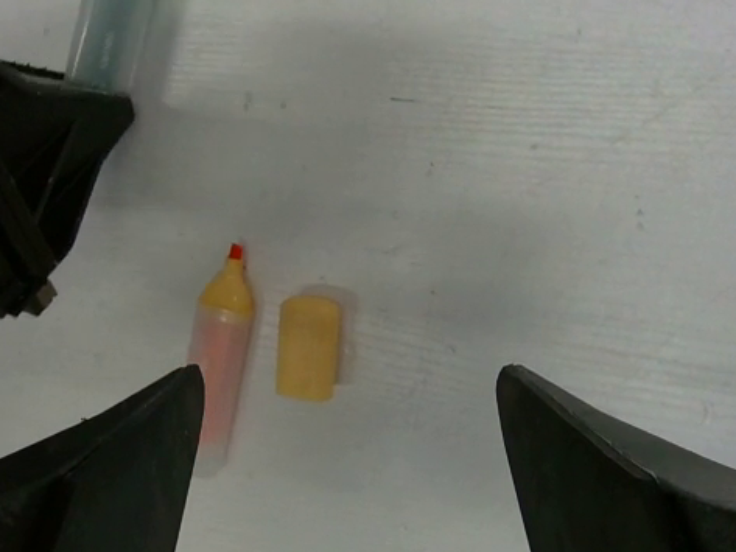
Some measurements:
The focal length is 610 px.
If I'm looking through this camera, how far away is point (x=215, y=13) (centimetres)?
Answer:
Point (x=215, y=13) lies at roughly 24.1 centimetres from the camera.
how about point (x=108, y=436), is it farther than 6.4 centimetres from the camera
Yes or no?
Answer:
Yes.
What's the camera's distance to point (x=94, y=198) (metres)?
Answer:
From where the picture was taken, point (x=94, y=198) is about 0.265 metres away.
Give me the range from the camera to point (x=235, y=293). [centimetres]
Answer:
Seen from the camera, point (x=235, y=293) lies at a depth of 24.7 centimetres.
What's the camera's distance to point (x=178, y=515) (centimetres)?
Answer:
Seen from the camera, point (x=178, y=515) lies at a depth of 12.6 centimetres.
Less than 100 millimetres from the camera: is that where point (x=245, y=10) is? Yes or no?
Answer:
No.
